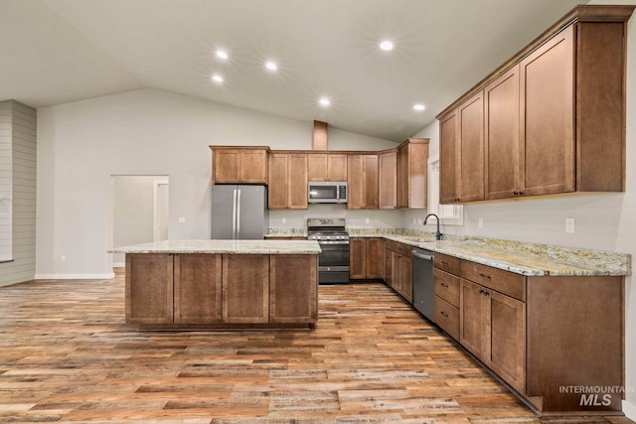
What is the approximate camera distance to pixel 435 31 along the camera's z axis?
2.74m

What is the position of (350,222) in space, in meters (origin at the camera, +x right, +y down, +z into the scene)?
(0.66, 0.22, 6.32)

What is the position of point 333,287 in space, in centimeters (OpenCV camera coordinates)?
(27, 131, 536)

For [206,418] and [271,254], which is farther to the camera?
[271,254]

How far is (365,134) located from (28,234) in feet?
21.9

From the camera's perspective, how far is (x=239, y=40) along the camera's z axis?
3643mm

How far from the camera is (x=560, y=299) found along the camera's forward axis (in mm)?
1919

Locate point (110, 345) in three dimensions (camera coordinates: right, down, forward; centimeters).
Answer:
(-195, 126, 291)

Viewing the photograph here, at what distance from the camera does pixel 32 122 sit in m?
5.86

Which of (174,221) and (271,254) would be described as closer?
(271,254)

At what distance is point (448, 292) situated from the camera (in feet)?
9.80

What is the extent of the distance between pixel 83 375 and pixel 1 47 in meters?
4.49

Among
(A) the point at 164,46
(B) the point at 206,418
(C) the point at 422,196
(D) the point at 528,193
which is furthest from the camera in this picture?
(C) the point at 422,196

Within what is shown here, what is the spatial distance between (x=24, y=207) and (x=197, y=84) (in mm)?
3926

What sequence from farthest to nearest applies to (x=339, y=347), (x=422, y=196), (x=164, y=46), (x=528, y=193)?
(x=422, y=196)
(x=164, y=46)
(x=339, y=347)
(x=528, y=193)

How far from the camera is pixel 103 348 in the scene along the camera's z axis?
9.35 ft

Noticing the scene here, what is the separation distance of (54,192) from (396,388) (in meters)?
7.03

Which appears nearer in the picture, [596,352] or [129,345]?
[596,352]

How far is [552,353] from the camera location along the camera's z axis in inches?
75.3

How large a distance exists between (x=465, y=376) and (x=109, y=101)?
7.26m

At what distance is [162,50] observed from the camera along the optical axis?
4.30 metres

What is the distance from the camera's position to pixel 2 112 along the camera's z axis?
537 centimetres

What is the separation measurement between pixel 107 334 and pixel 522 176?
4119 mm
